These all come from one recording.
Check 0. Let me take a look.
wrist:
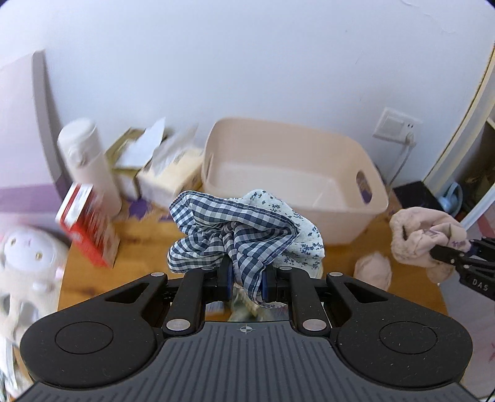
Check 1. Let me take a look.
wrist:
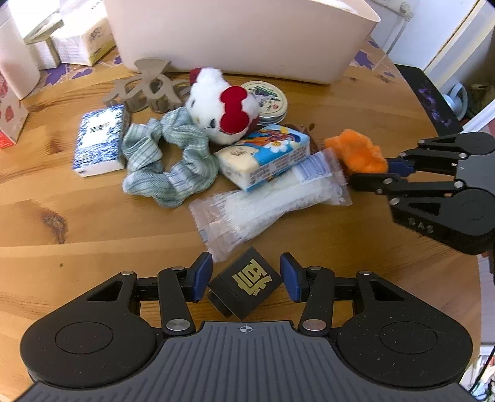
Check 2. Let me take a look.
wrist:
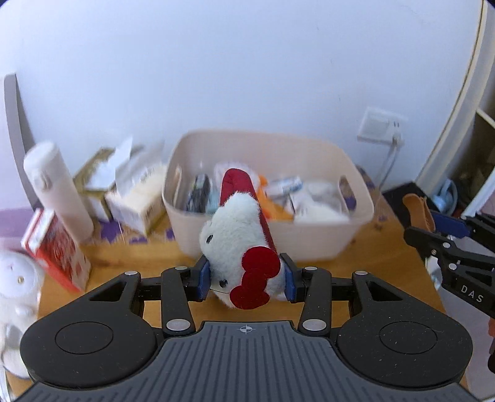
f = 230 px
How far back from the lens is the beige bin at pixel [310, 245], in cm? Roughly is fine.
32

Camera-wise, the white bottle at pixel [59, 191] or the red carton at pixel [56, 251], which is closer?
red carton

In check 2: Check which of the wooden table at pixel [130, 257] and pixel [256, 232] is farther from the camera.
wooden table at pixel [130, 257]

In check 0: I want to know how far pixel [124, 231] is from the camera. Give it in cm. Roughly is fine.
35

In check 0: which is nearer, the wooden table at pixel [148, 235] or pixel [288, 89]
wooden table at pixel [148, 235]

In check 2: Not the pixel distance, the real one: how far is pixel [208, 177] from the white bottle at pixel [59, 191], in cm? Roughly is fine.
27

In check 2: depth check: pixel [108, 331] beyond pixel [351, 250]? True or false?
False

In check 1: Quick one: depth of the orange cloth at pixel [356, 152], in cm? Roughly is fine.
18

